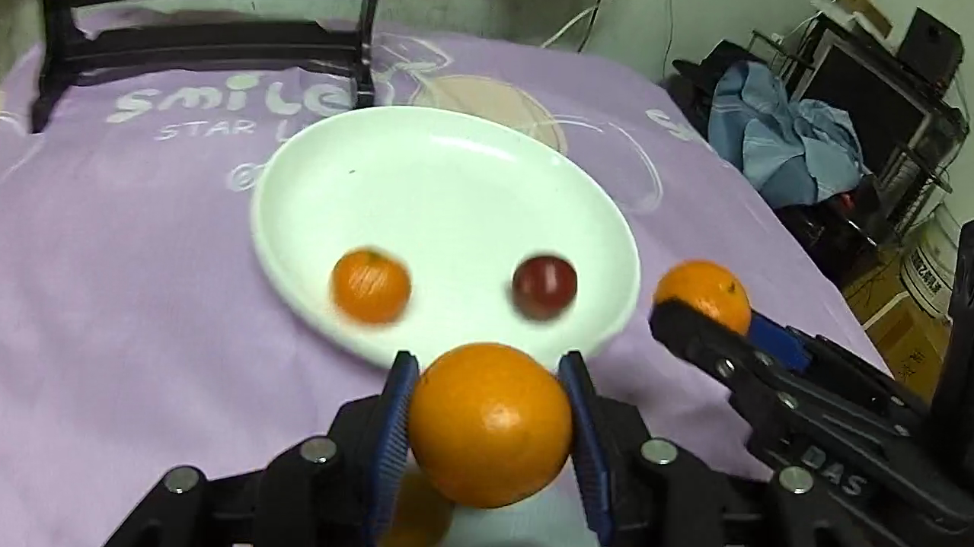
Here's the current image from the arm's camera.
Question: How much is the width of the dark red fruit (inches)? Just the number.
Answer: 1.5

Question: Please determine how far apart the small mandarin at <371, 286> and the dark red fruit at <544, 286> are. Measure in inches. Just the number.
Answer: 3.7

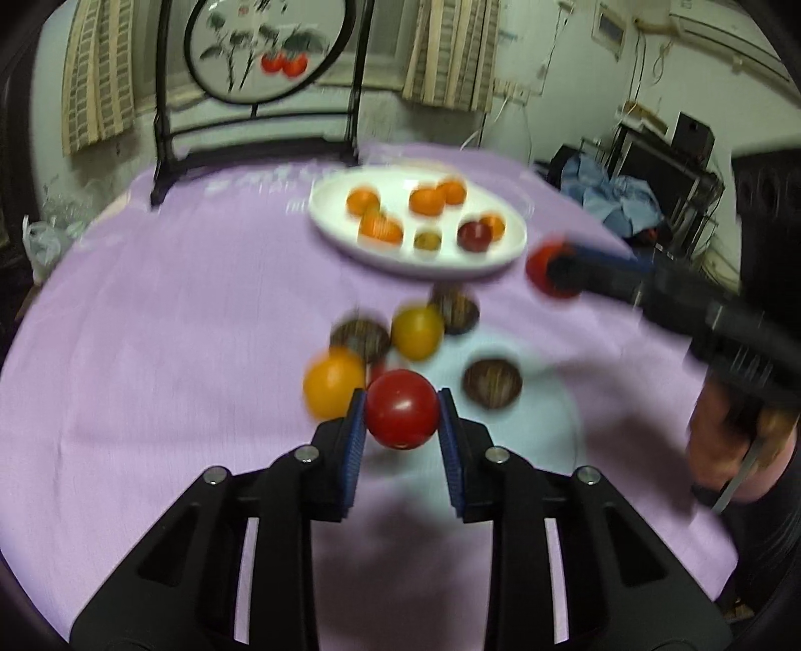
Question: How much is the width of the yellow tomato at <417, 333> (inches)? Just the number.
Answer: 1.4

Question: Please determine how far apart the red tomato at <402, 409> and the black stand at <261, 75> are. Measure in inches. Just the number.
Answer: 19.9

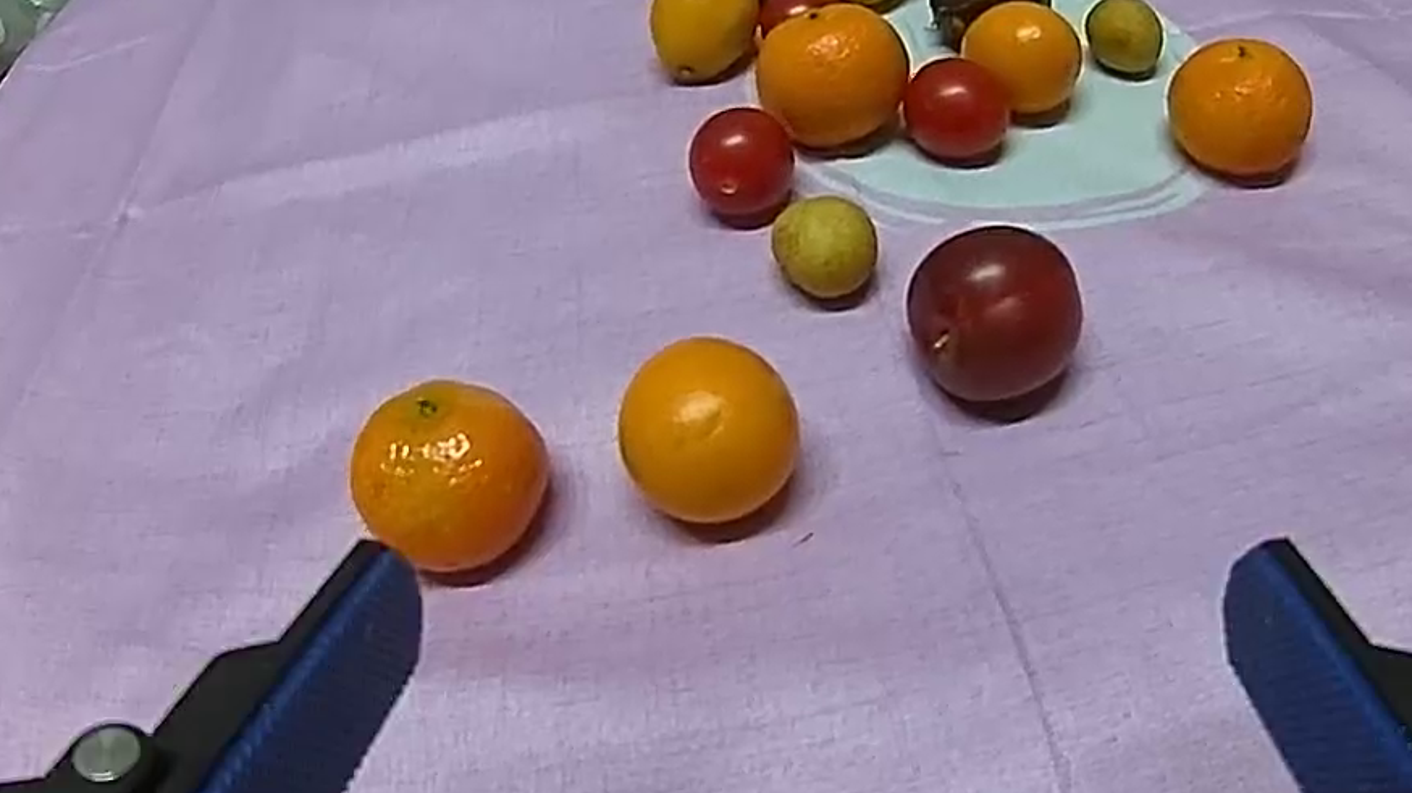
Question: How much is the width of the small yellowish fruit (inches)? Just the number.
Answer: 1.0

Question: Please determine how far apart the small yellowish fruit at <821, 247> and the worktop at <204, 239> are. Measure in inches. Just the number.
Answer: 8.1

